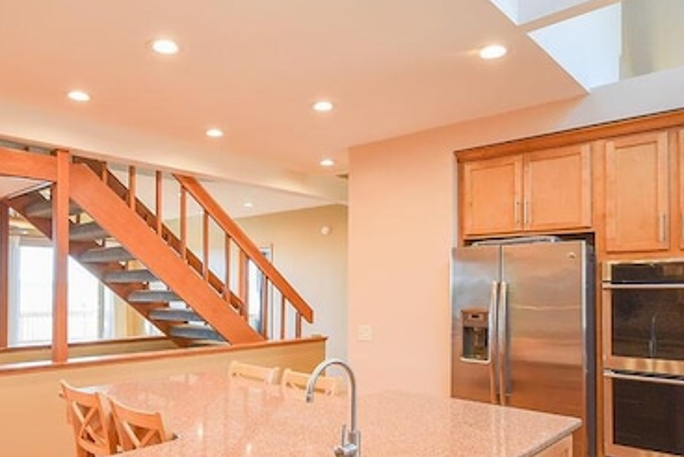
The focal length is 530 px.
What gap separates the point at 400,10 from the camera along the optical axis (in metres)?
2.34

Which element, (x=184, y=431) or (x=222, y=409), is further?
(x=222, y=409)

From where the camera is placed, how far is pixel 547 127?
3587 mm

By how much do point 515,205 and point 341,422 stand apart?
215cm

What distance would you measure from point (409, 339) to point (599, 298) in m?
1.31

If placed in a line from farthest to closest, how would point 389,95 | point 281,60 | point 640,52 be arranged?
point 640,52, point 389,95, point 281,60

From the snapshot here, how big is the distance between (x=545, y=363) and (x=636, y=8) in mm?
2762

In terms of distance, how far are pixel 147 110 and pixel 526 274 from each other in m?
2.71

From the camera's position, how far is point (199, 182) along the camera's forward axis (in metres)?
5.36

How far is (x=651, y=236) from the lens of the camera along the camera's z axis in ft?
10.4

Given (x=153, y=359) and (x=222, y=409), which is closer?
(x=222, y=409)

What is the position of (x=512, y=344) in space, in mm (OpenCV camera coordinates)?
(1048, 739, 3352)

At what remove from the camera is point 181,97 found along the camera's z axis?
335cm

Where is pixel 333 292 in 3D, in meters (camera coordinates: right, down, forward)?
(-0.15, 0.93, 7.40)

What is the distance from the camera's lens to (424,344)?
3913mm

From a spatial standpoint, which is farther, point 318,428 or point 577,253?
point 577,253

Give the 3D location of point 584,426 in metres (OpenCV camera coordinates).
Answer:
(1.40, 1.17, 3.13)

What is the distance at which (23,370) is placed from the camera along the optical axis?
3.37 m

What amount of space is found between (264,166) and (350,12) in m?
3.15

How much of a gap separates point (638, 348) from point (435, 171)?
68.1 inches

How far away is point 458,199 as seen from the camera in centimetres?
392

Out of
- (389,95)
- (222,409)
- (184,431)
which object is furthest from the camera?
(389,95)

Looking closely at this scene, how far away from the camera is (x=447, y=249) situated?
12.7 ft
